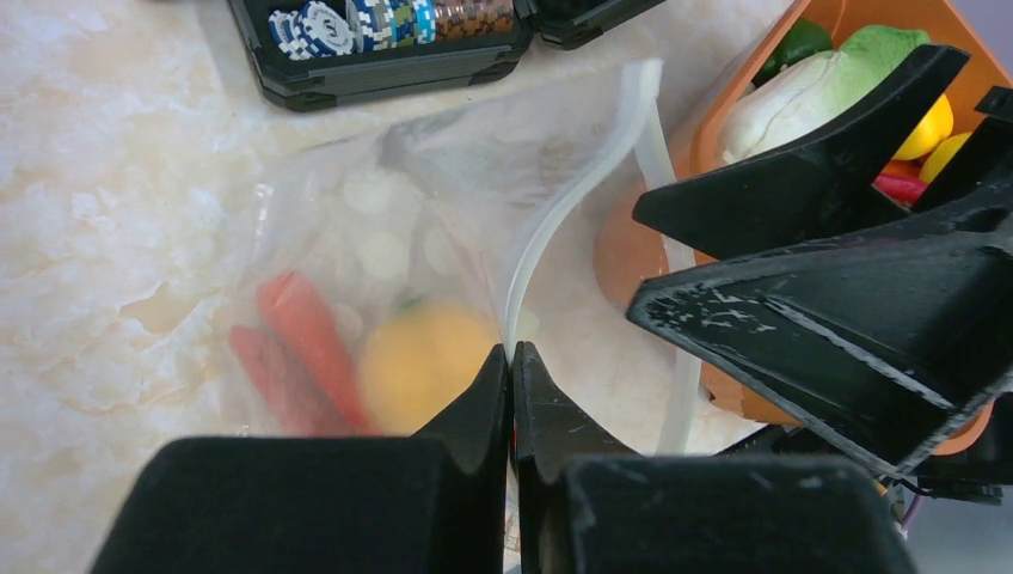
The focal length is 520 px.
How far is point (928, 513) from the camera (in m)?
0.526
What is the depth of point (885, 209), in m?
0.188
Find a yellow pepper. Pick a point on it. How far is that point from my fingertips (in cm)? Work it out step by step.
Where the fingertips would meet: at (514, 354), depth ≈ 14.9 cm
Yellow pepper: at (933, 130), depth ≈ 45.8 cm
Forward = object depth - fingertip depth = 45.8 - 14.9 = 30.9 cm
Right of the fingertips ≈ 37.6 cm
Down from the fingertips ≈ -15.9 cm
Distance = √(forward² + right² + down²) = √(30.9² + 37.6² + (-15.9)²) = 51.2 cm
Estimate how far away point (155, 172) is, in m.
0.337
